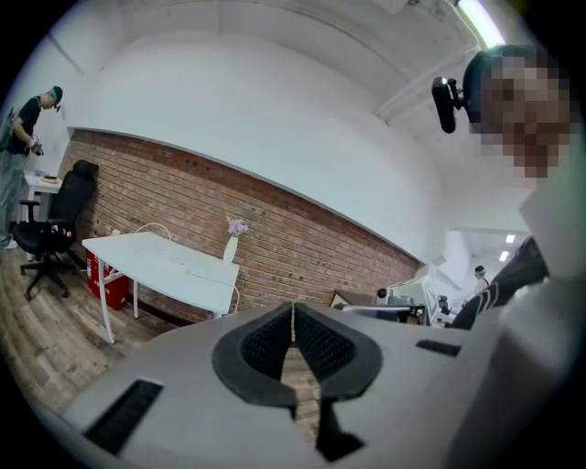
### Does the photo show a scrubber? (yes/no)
No

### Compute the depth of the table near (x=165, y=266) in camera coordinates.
~51.7 cm

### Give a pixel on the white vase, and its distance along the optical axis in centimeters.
(x=231, y=245), 92.7 cm

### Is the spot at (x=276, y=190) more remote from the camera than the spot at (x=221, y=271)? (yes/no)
Yes

